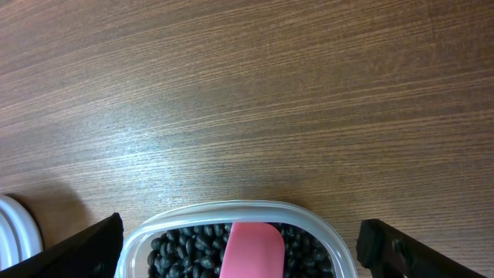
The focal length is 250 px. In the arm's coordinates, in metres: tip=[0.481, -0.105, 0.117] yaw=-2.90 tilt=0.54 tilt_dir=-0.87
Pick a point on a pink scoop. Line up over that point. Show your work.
Pink scoop: at (255, 252)
Spot straight below the gripper: (270, 200)
Error right in the picture ~ -0.007 m
Error up in the picture ~ -0.029 m
Picture right, in the arm's axes = (cos(yaw), sin(yaw)) = (cos(-2.90), sin(-2.90)) = (-0.971, -0.239)
Picture up, in the arm's axes = (-sin(yaw), cos(yaw)) = (0.239, -0.971)
Move = error right * picture right + error up * picture up = -0.007 * (-0.971, -0.239) + (-0.029) * (0.239, -0.971) = (0.000, 0.030) m
New position = tip + move = (0.481, -0.105) + (0.000, 0.030) = (0.481, -0.075) m
Length of the move = sqrt(0.000**2 + 0.030**2) = 0.030 m
Lined up before the move (within 0.02 m)? 0.030 >= 0.02, so no
